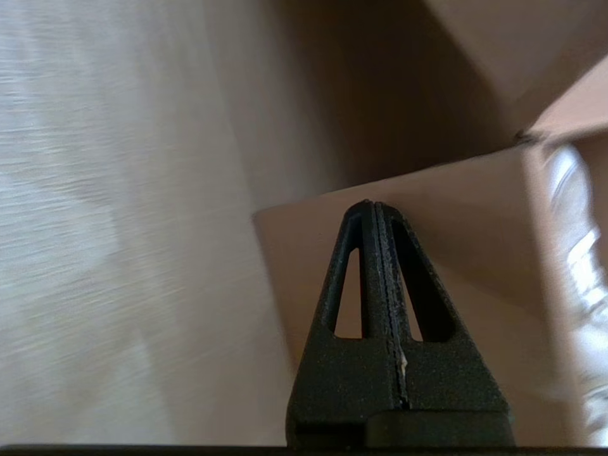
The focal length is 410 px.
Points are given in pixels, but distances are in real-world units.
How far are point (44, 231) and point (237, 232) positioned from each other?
8.2 cm

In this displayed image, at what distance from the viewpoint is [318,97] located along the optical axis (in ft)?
0.888

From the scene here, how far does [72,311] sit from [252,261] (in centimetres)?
8.2

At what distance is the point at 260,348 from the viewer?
0.210 meters

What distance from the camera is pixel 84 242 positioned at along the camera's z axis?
6.70 inches

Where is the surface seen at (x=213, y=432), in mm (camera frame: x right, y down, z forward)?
(-40, 91, 185)

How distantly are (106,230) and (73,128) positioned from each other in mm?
43

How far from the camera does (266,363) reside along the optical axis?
8.27 inches

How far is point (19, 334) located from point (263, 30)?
19.9cm

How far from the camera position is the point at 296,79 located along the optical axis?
0.854ft

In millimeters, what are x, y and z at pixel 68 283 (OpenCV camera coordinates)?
(-89, 21, 164)

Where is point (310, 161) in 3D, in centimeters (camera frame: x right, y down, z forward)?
(0.4, -4.1, 25.6)

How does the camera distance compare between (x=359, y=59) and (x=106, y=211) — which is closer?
(x=106, y=211)

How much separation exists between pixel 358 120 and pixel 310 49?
2.24 inches

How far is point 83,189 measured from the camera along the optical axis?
17.3 cm

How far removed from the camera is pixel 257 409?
0.661 feet

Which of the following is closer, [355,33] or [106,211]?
[106,211]

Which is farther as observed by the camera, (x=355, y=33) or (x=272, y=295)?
(x=355, y=33)

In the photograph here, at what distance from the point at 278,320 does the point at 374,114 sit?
172mm

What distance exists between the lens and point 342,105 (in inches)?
11.19

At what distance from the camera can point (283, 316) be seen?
219 millimetres
